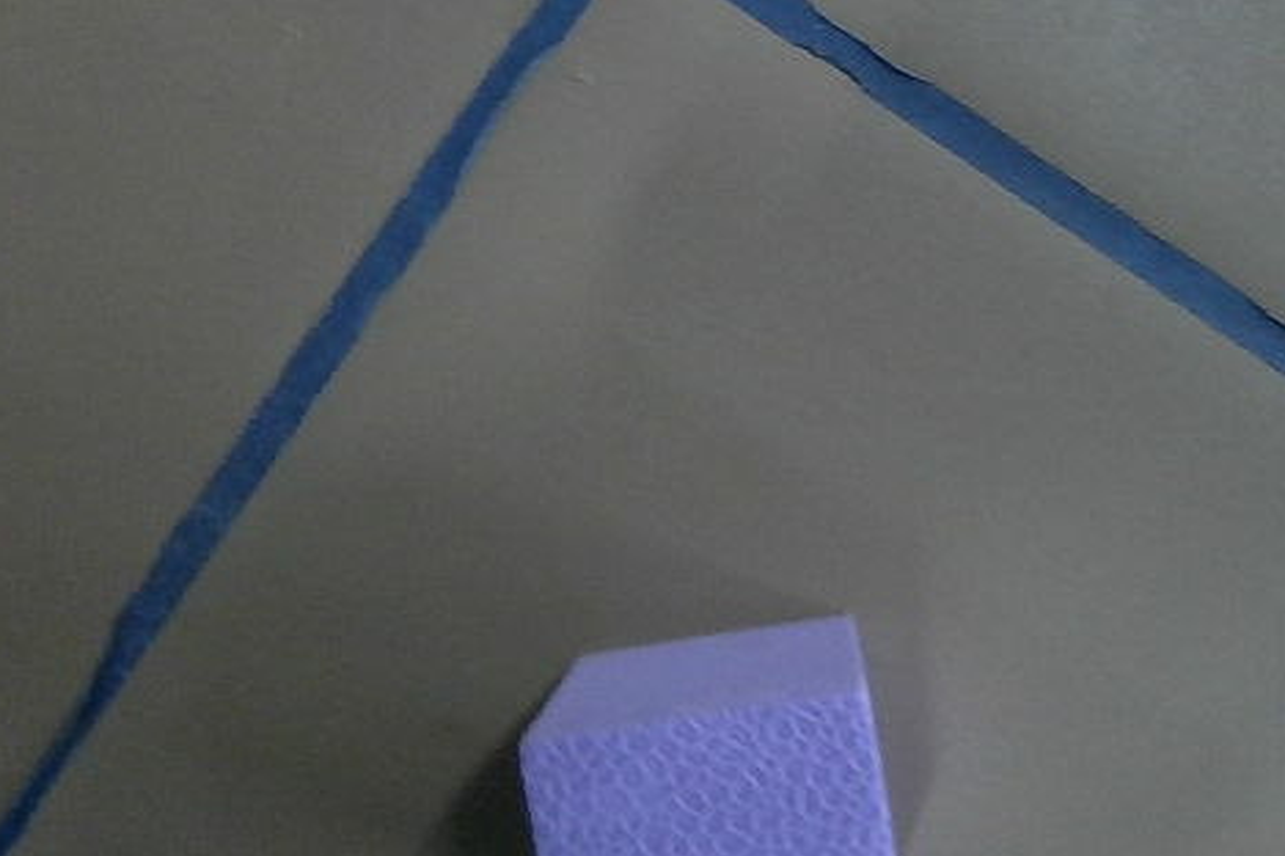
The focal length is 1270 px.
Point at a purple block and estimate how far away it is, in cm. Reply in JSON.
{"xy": [703, 774], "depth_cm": 22.0}
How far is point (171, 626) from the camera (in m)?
0.28
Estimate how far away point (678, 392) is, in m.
0.28
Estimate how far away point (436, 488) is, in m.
0.28
